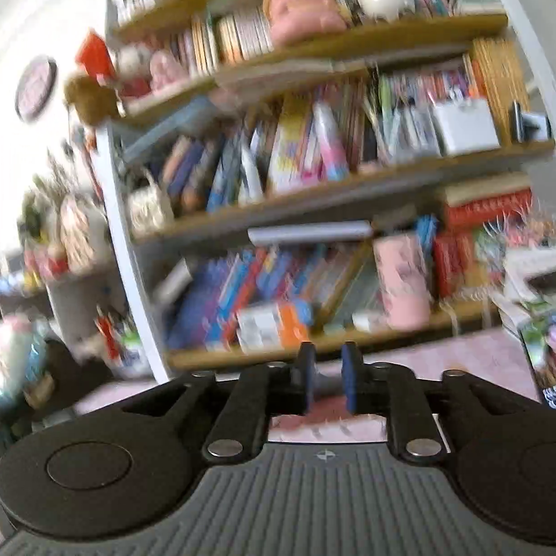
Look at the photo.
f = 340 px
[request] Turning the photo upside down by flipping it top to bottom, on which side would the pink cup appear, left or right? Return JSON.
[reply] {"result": "right"}
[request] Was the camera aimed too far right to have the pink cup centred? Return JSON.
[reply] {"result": "no"}
